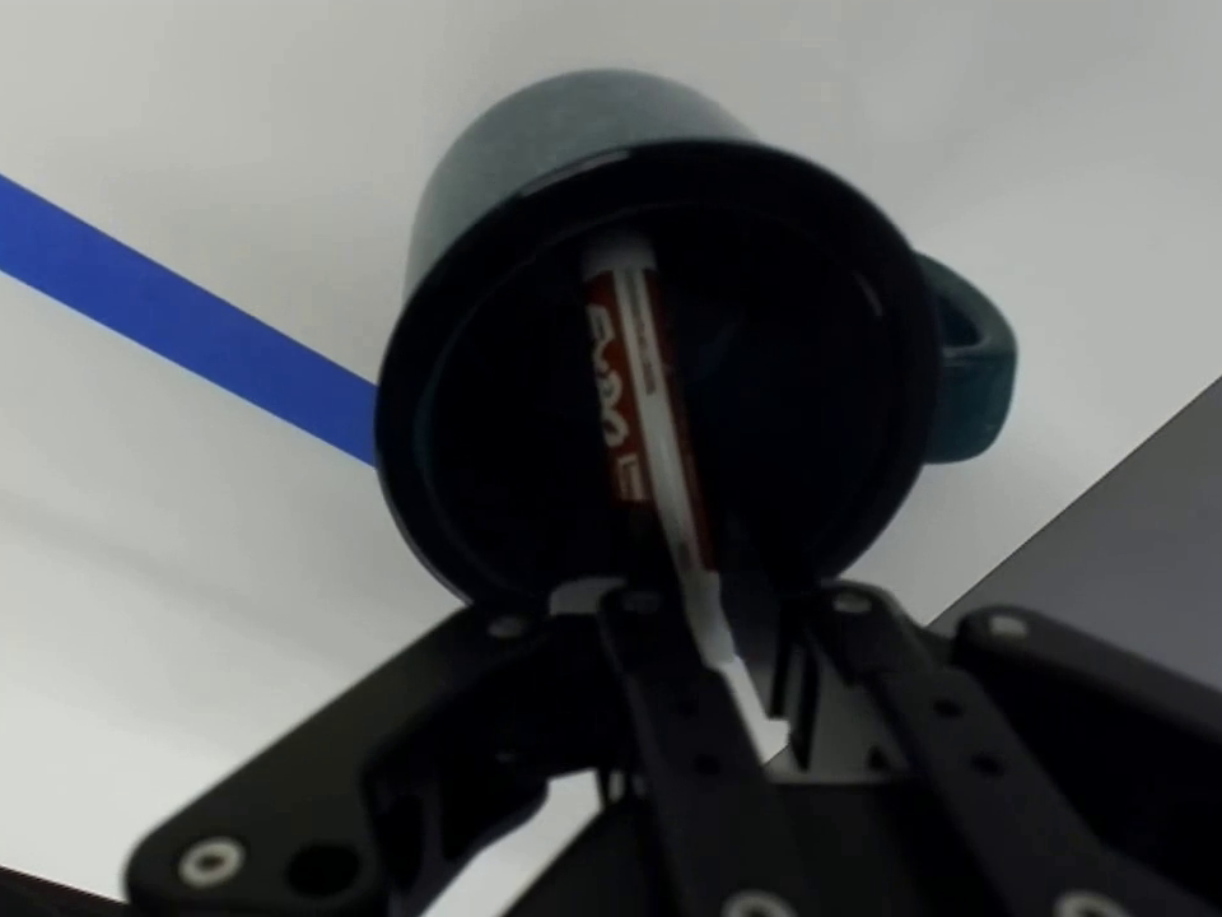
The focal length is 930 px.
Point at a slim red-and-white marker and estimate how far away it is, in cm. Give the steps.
Pixel: (643, 409)
Edge pixels: (610, 461), (689, 445)
Span in pixels = √((689 − 610)² + (461 − 445)²) = 81 px
True span ≈ 1.4 cm
Depth = focal length × true span ÷ span in pixels = 930 × 1.4 ÷ 81 = 16.1 cm
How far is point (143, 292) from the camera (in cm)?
24.0
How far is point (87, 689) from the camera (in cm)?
31.1
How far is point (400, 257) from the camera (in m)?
0.24
